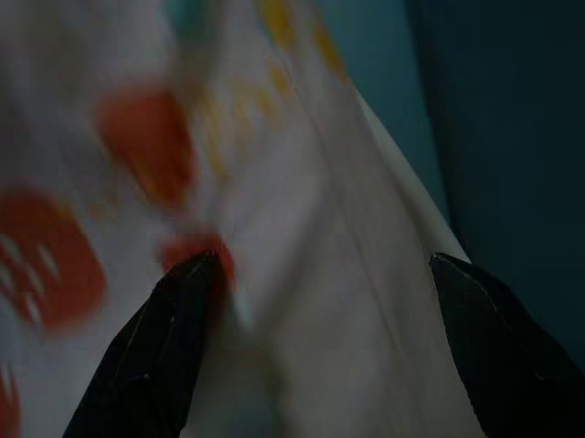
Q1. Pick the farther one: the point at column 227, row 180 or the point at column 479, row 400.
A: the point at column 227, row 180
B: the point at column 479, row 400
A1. A

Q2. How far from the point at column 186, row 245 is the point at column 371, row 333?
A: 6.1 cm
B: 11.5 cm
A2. A

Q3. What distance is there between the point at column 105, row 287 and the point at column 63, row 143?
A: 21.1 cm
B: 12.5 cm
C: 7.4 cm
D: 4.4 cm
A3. D

